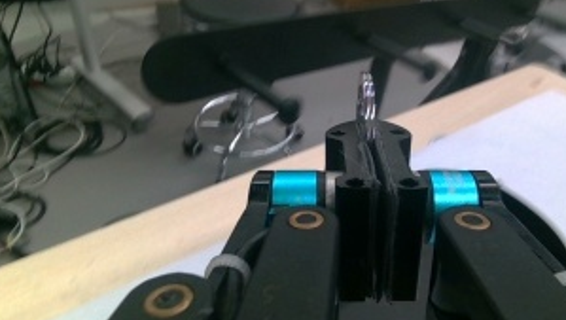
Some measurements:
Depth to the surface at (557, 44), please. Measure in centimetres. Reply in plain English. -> The surface at (557, 44) sits 170.9cm from the camera.
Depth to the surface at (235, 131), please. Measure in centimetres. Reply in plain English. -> The surface at (235, 131) sits 147.8cm from the camera.
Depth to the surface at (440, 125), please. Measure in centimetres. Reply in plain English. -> The surface at (440, 125) sits 49.3cm from the camera.
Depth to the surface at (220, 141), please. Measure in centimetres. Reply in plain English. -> The surface at (220, 141) sits 147.6cm from the camera.
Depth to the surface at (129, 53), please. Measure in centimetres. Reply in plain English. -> The surface at (129, 53) sits 192.8cm from the camera.
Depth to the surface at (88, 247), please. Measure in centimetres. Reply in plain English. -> The surface at (88, 247) sits 33.2cm from the camera.
